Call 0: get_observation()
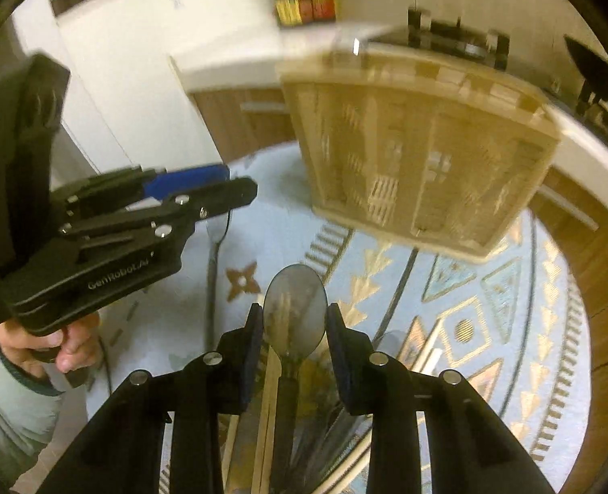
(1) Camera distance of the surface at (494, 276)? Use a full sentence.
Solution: The photo places the surface at (494, 276) at a depth of 15.8 centimeters.
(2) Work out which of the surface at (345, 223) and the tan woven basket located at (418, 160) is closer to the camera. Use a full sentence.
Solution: When the surface at (345, 223) and the tan woven basket located at (418, 160) are compared by distance to the camera, the closer is the tan woven basket located at (418, 160).
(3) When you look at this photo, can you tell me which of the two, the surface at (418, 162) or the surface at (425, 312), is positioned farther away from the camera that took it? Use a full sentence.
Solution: Comparing the surface at (418, 162) with the surface at (425, 312), the object at greater depth is the surface at (425, 312).
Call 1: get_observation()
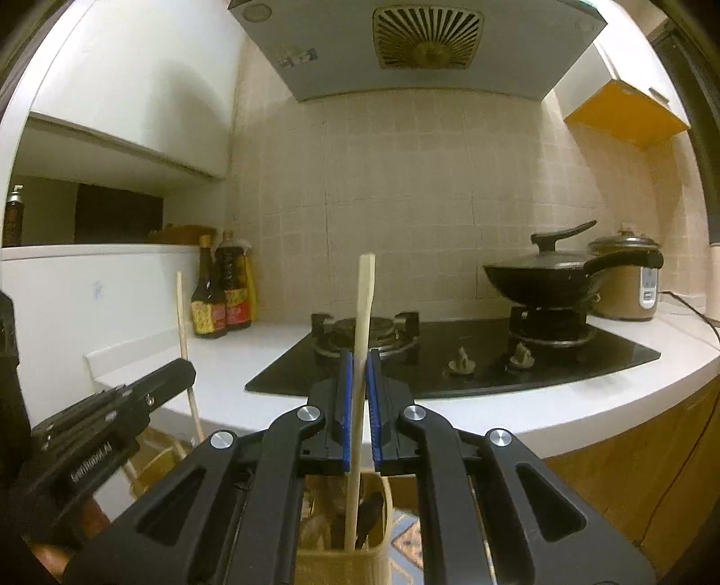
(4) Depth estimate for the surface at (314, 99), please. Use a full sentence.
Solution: The range from the camera to the surface at (314, 99) is 77.2 centimeters.
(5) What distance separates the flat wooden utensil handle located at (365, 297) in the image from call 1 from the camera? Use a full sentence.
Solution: The flat wooden utensil handle located at (365, 297) in the image from call 1 is at a depth of 14.0 centimeters.
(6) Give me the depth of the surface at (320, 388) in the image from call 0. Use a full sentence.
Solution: The depth of the surface at (320, 388) in the image from call 0 is 14.2 centimeters.
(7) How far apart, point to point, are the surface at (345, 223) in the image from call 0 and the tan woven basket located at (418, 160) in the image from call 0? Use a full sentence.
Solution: The real-world distance between the surface at (345, 223) in the image from call 0 and the tan woven basket located at (418, 160) in the image from call 0 is approximately 10.0 centimeters.
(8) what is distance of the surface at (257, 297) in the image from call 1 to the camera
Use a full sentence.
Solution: The surface at (257, 297) in the image from call 1 appears at a camera distance of 87.2 centimeters.
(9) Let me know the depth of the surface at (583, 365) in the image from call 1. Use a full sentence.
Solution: From the lens, the surface at (583, 365) in the image from call 1 is about 32.0 centimeters away.
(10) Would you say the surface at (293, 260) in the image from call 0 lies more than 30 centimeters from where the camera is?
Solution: No
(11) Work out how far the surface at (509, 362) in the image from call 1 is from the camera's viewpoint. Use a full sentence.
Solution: The depth of the surface at (509, 362) in the image from call 1 is 36.3 centimeters.
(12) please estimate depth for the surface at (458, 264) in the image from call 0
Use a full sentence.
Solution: The surface at (458, 264) in the image from call 0 is at a depth of 17.1 centimeters.
